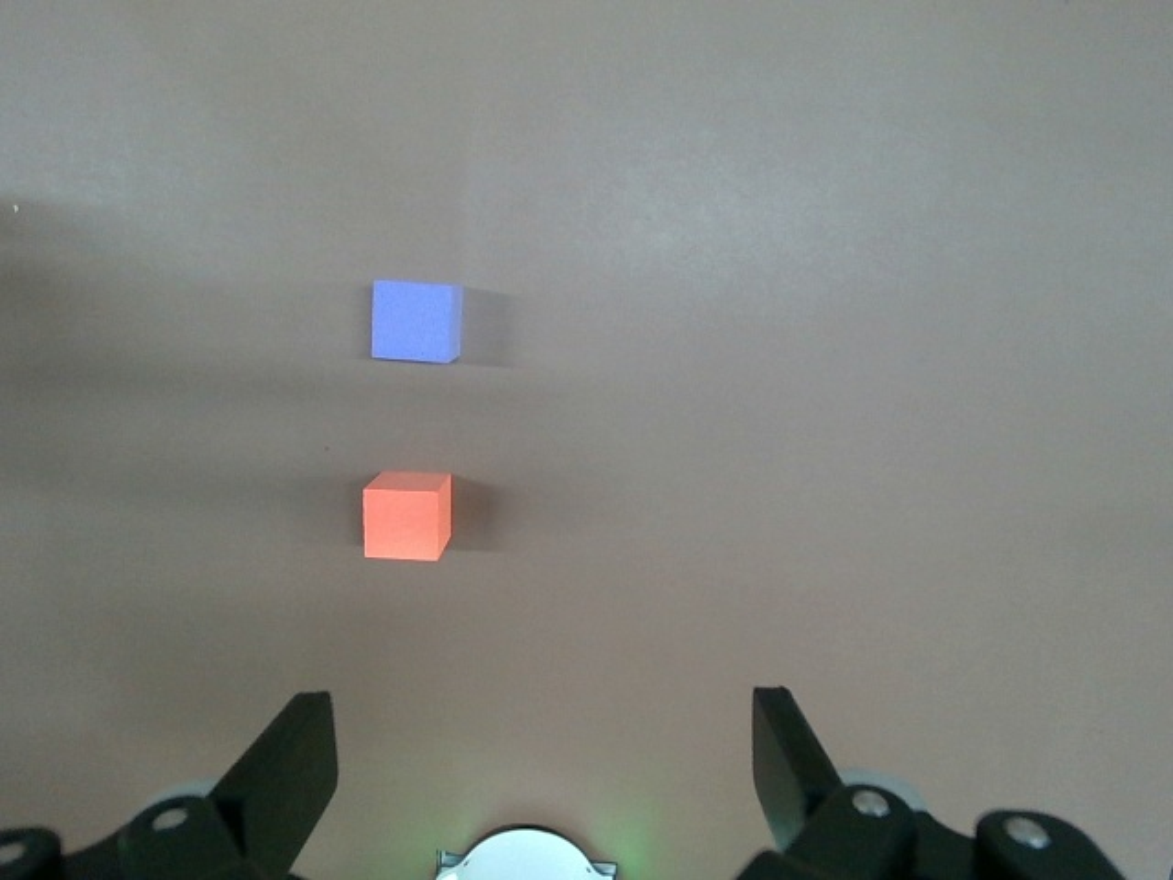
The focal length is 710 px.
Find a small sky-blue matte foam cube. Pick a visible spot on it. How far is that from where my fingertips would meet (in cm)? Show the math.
Where the fingertips would meet: pixel (544, 701), depth ~ 16.4 cm
Small sky-blue matte foam cube: pixel (413, 312), depth ~ 54.3 cm
Ahead = object depth - fingertip depth = 54.3 - 16.4 = 37.9 cm
Right of the fingertips ~ -12.5 cm
Down from the fingertips ~ -16.0 cm
Distance = sqrt(ahead**2 + right**2 + down**2) = sqrt(37.9**2 + (-12.5)**2 + (-16.0)**2) = 43.0 cm
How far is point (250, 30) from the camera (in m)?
0.553
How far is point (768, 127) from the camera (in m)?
0.570
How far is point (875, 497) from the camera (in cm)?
64.1
